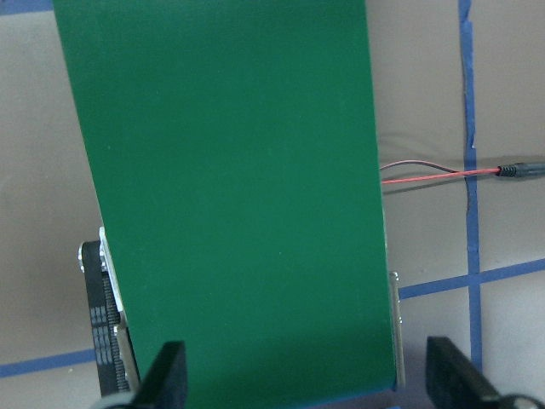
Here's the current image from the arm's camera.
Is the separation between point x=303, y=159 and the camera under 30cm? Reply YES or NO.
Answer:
YES
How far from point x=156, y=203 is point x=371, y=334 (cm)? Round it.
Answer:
They're about 15cm apart.
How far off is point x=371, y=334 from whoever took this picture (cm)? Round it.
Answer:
Roughly 23cm from the viewpoint.
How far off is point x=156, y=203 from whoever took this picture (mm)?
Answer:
It's 204mm away.
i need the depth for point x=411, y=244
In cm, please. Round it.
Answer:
Point x=411, y=244 sits about 31cm away.
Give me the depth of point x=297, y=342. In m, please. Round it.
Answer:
Its depth is about 0.23m.
